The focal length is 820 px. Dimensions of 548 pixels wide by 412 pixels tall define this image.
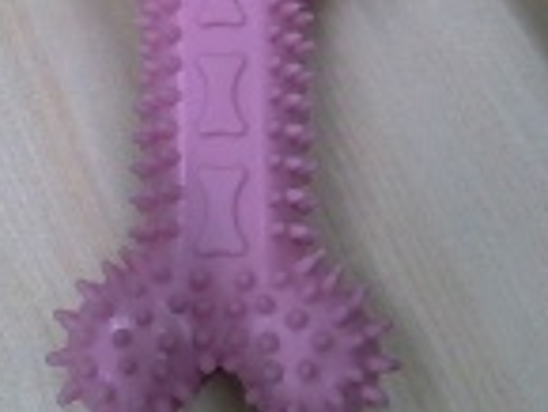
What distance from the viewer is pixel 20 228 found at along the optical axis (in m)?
0.168

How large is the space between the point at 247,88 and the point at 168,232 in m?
0.029

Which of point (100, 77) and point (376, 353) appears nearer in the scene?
point (376, 353)

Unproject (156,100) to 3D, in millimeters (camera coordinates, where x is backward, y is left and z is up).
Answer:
(-145, 21, 19)

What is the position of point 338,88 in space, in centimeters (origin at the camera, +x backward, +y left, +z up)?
(-17.4, -1.3, 2.5)

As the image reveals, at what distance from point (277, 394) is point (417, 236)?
1.93 inches

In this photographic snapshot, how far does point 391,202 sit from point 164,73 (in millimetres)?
55

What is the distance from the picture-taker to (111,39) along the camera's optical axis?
0.175 meters

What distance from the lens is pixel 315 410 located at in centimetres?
13.8

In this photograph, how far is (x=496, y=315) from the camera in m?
0.167

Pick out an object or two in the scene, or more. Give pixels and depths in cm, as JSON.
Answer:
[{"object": "toy", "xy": [221, 137], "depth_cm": 14.3}]

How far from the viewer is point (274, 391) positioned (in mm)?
137

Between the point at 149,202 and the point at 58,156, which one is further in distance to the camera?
the point at 58,156

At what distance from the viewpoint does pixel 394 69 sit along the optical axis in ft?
0.572

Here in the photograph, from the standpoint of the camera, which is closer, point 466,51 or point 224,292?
point 224,292

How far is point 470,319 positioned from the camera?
0.546 ft

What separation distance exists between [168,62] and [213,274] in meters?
0.038

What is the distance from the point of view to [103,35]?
0.175 meters
